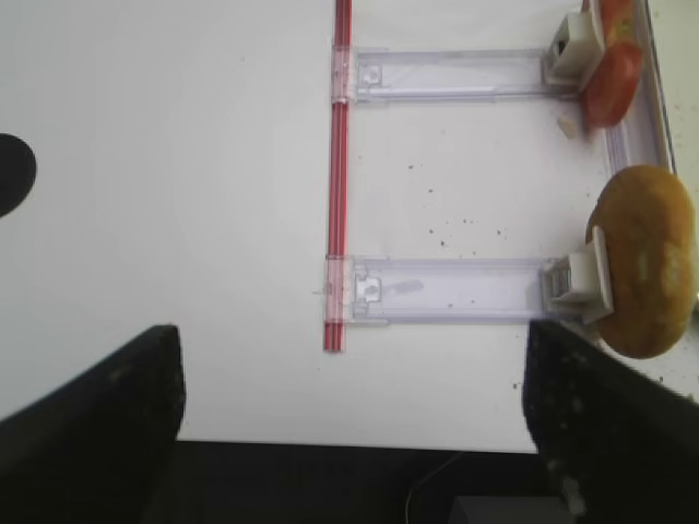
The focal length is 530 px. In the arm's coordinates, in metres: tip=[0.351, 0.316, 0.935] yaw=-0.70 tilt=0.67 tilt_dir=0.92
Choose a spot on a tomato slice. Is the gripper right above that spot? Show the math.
Tomato slice: at (609, 92)
Spot straight below the gripper: (362, 382)
Error right in the picture ≈ 0.134 m
Error up in the picture ≈ 0.147 m
Picture right, in the arm's axes = (cos(yaw), sin(yaw)) = (cos(-0.70), sin(-0.70)) = (0.765, -0.644)
Picture up, in the arm's axes = (-sin(yaw), cos(yaw)) = (0.644, 0.765)
Move = error right · picture right + error up · picture up = 0.134 · (0.765, -0.644) + 0.147 · (0.644, 0.765) = (0.197, 0.026) m
Goal = tip + move = (0.351, 0.316) + (0.197, 0.026) = (0.548, 0.342) m
Length of the move = √(0.197² + 0.026²) = 0.199 m
Lined up (within 0.02 m)? 0.199 ≥ 0.02, so no
